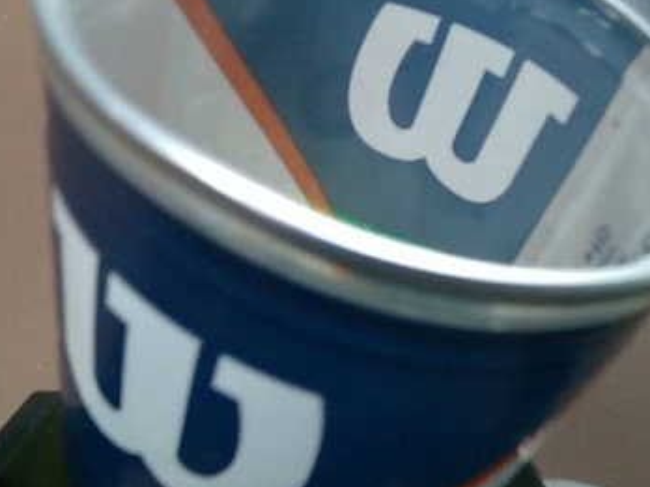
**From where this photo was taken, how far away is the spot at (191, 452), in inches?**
Maybe 3.3 inches.

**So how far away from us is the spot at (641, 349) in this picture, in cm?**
It's 32.1 centimeters away.

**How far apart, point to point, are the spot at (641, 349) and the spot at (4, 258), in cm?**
Just about 27.2 centimeters.

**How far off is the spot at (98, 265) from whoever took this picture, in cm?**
It's 7.5 centimeters away.

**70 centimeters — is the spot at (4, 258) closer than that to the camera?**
Yep

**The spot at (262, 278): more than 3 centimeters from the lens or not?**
Yep

